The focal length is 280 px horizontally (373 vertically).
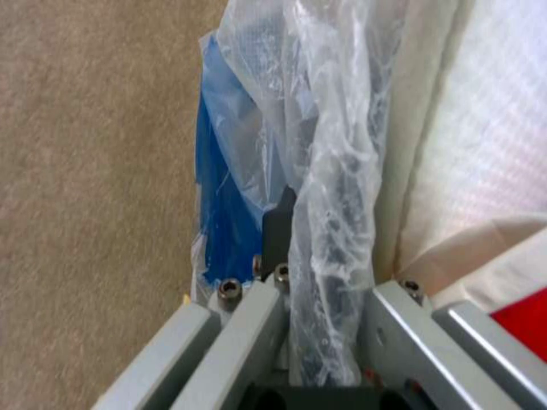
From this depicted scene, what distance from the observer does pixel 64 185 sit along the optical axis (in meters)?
0.356

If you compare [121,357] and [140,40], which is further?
[140,40]

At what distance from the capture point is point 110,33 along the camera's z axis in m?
0.407

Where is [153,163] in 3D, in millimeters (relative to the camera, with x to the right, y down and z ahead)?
(-168, -46, 392)

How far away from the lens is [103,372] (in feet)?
1.091

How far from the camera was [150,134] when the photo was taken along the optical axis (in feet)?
1.305

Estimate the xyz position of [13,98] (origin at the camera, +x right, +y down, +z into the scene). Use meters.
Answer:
(-0.336, -0.105, 0.357)

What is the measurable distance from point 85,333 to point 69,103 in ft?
0.757

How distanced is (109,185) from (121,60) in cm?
14.3

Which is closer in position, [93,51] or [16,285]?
[16,285]

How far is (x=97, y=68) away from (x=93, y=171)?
0.382 feet

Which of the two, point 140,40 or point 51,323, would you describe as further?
point 140,40

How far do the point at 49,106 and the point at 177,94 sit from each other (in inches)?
6.50

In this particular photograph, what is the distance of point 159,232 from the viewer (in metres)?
0.379

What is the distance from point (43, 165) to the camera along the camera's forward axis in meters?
0.353

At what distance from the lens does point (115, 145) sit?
15.03 inches

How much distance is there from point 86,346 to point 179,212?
0.537 ft

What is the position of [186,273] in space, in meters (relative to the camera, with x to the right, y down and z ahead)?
(-0.117, 0.068, 0.380)

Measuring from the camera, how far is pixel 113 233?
14.26 inches

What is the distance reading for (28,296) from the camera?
0.326m

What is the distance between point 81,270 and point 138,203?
3.59 inches
